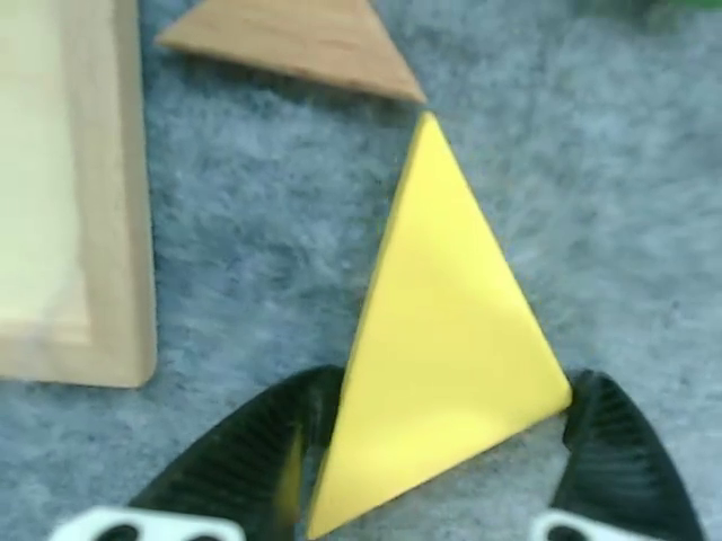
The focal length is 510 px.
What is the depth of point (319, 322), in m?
0.11
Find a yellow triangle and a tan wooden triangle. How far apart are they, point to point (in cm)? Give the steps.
Yellow triangle: pixel (455, 371), depth ≈ 10.4 cm
Tan wooden triangle: pixel (332, 42), depth ≈ 8.6 cm
Difference across the image ≈ 6.4 cm
Depth difference = 10.4 − 8.6 = 1.8 cm
Distance = √(difference across the image² + depth difference²) = √(6.4² + 1.8²) = 6.6 cm
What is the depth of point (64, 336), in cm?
10.5
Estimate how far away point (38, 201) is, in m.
0.10
